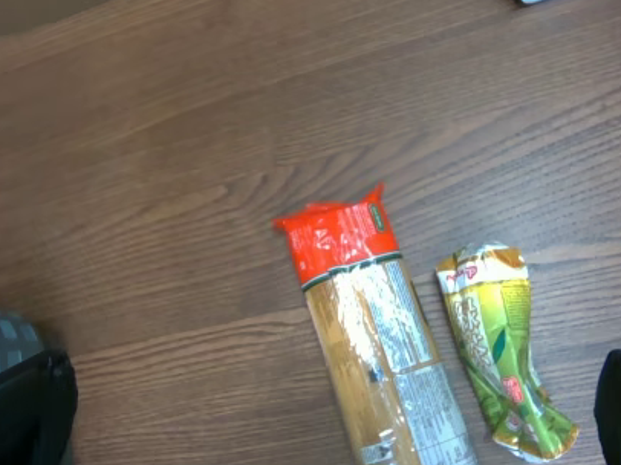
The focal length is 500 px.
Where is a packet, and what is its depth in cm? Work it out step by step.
Position in the image: (398, 407)
Endpoints: (327, 362), (427, 328)
Apparent span = √((427 − 327)² + (362 − 328)²) = 106 px
Actual span ≈ 7.7 cm
Distance = focal length × actual span ÷ apparent span = 500 × 7.7 ÷ 106 = 36.3 cm
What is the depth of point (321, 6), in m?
0.490
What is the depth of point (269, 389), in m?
0.397
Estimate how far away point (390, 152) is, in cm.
43.0
